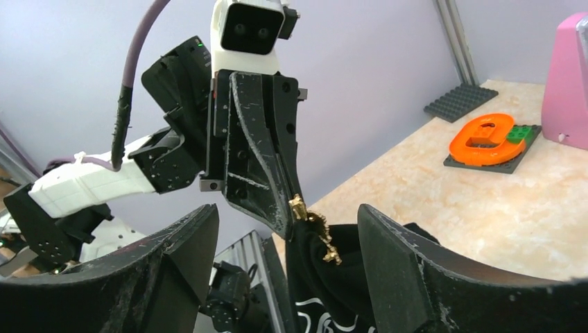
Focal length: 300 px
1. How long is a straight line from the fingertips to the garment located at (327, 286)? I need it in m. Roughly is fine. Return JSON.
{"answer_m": 0.05}
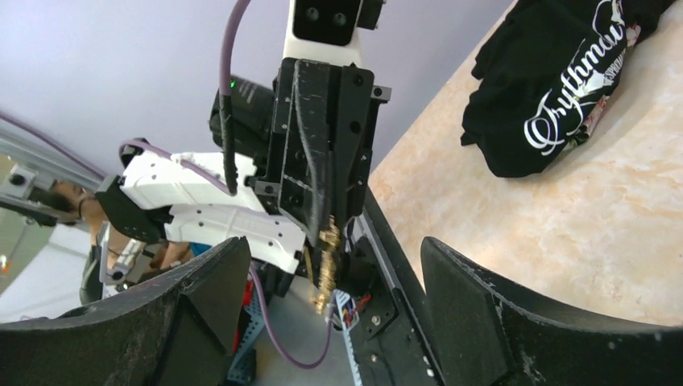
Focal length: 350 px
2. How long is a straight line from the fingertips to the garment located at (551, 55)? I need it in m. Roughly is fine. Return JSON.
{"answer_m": 0.43}
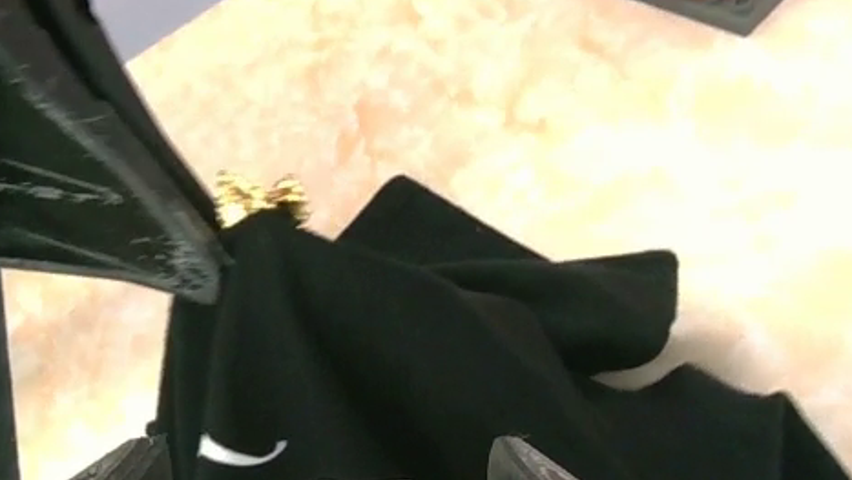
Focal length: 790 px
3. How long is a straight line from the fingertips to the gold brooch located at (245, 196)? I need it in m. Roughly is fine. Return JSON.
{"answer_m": 0.10}
